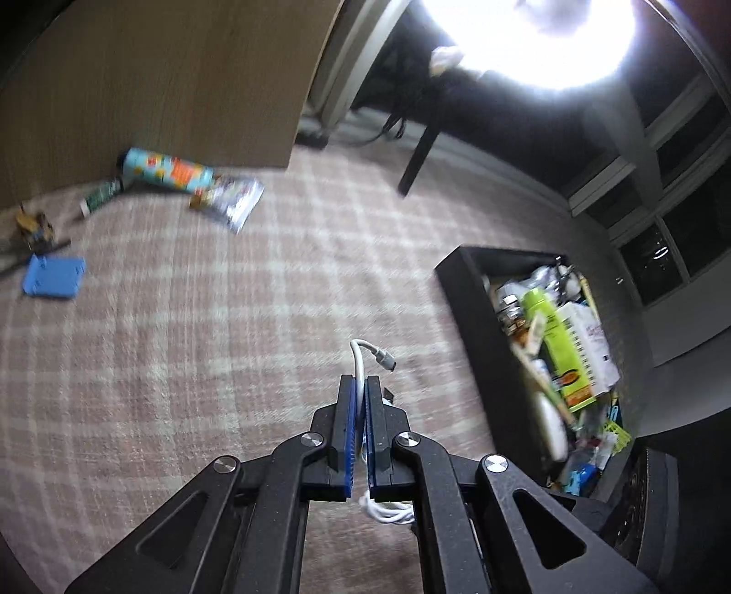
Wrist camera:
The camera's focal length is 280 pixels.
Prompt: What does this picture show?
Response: It shows a gripper with a white cable at its fingertips above a checked cloth, with a box of mixed items and some scattered small objects around it.

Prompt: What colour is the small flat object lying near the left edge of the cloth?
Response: The small flat object is blue.

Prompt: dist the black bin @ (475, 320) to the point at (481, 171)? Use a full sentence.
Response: The real-world distance between the black bin @ (475, 320) and the point at (481, 171) is approximately 38.5 centimeters.

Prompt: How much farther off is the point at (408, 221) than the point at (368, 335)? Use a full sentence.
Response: Taking the point at (368, 335) as the reference, the point at (408, 221) is farther away by 8.0 centimeters.

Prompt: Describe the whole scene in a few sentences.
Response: A dark two-fingered gripper reaches over a checked cloth, with a white cable at its fingertips. A box packed with assorted items sits on the right, and a few small objects, including a colourful tube and a shiny packet, lie at the upper left. A bright light glares at the top, beside a wooden panel and dark window-like panes.

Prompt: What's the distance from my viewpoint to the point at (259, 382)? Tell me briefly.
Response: The depth of the point at (259, 382) is 17.6 centimeters.

